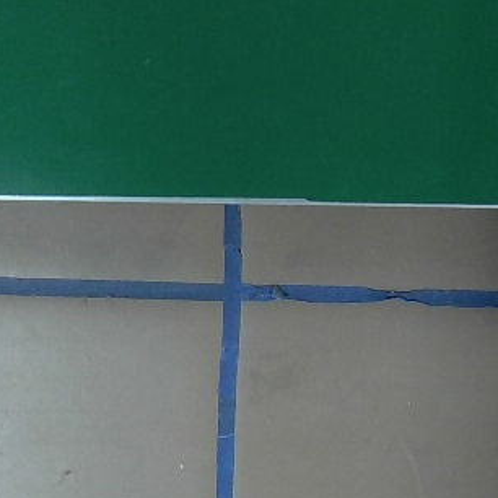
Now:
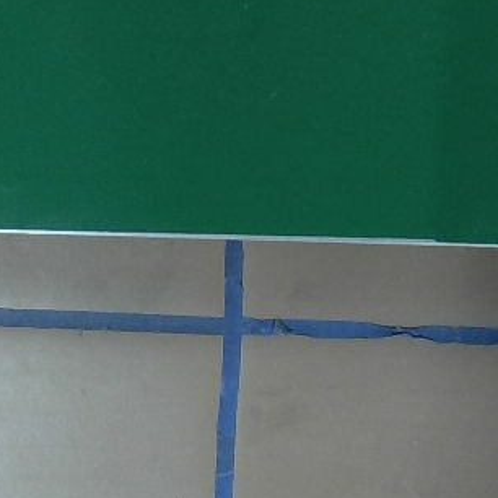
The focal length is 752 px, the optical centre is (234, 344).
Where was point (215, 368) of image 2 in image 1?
[216, 333]
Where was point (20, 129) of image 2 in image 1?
[25, 99]
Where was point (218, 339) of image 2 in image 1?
[219, 305]
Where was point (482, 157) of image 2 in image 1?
[469, 120]
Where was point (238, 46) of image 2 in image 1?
[234, 16]
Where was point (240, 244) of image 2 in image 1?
[238, 211]
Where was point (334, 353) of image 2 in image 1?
[330, 318]
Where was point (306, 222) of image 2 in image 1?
[301, 185]
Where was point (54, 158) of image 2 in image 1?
[59, 127]
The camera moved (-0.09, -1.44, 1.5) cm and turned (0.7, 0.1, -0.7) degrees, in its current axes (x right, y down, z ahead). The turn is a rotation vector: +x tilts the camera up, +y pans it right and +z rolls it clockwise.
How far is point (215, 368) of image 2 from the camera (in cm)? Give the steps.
Match in image 1: (216, 333)
Lens distortion: small
Corrected for the turn = (216, 333) rotated by (-0.7, -0.1, 0.7) degrees = (215, 342)
Shift in y = 342 − 368 = -26 px
Pixels from centre = 342 − 344 = -2 px
Depth = (focal length × move down − pixels from centre × move ahead) ÷ shift = (752 × (-1.44) − (-2) × 1.5) ÷ (-26) = (-1082.88 − (-3)) ÷ (-26) = -1079.88 ÷ (-26) = 41.5 cm
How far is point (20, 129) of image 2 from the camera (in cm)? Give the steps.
Match in image 1: (25, 99)
Lens distortion: small
Corrected for the turn = (25, 99) rotated by (-0.7, -0.1, 0.7) degrees = (27, 106)
Shift in y = 106 − 129 = -23 px
Pixels from centre = 106 − 344 = -238 px
Depth = (focal length × move down − pixels from centre × move ahead) ÷ shift = (752 × (-1.44) − (-238) × 1.5) ÷ (-23) = (-1082.88 − (-357)) ÷ (-23) = -725.88 ÷ (-23) = 31.6 cm
